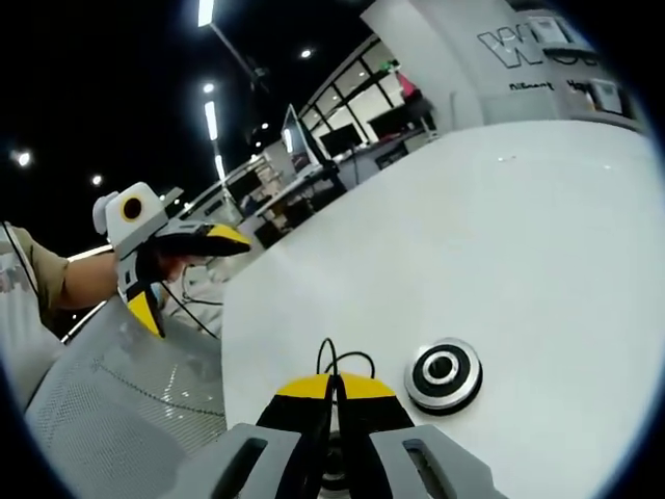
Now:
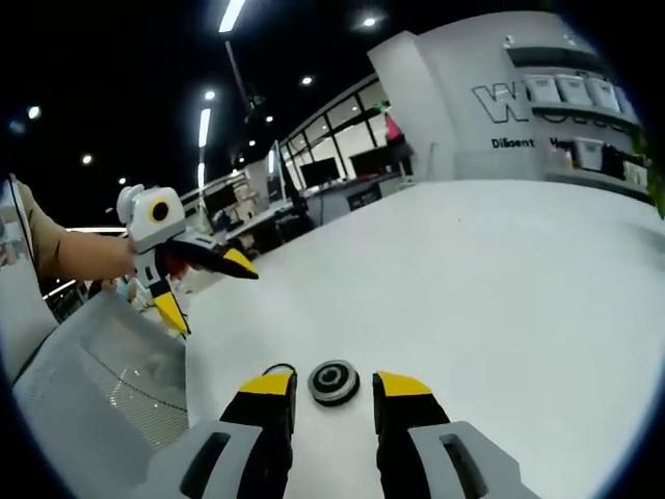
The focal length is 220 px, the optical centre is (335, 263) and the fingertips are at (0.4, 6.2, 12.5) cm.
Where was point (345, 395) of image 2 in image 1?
[469, 396]
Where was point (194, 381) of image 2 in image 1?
[233, 380]
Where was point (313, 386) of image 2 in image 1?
[413, 385]
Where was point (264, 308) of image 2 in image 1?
[300, 285]
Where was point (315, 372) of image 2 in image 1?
[414, 364]
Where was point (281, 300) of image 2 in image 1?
[317, 275]
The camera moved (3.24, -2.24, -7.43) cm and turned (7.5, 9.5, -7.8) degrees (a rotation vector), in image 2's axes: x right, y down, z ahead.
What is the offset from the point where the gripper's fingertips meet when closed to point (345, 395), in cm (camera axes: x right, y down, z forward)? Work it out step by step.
Same point in image 1: (469, 396)
Lens distortion: too large to triangulate
Estimated depth ≈ 15.0 cm
Right of the camera ≈ 0.8 cm
Down from the camera ≈ 10.3 cm
From the fingertips = (right, down, depth) - fingertips = (0.8, 10.3, 15.0) - (0.4, 6.2, 12.5) = (0.4, 4.1, 2.5) cm
Between the fingers? no
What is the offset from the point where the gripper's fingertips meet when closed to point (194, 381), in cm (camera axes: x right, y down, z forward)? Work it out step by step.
Same point in image 1: (233, 380)
Lens distortion: too large to triangulate
Estimated depth ≈ 21.6 cm
Right of the camera ≈ -18.6 cm
Down from the camera ≈ 15.6 cm
From the fingertips = (right, down, depth) - fingertips = (-18.6, 15.6, 21.6) - (0.4, 6.2, 12.5) = (-19.0, 9.4, 9.1) cm
Between the fingers? no
